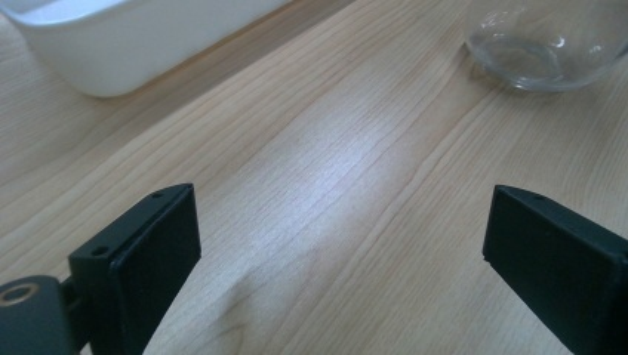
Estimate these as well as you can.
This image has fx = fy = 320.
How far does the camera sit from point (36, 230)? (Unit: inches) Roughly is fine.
That's 5 in.
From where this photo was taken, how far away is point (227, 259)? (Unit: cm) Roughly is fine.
13 cm.
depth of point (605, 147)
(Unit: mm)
I'd estimate 167 mm.
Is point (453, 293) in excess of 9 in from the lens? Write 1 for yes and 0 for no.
0
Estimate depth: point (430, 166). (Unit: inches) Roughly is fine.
Looks like 6 in.
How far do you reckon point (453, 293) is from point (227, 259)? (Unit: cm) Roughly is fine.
Roughly 9 cm.
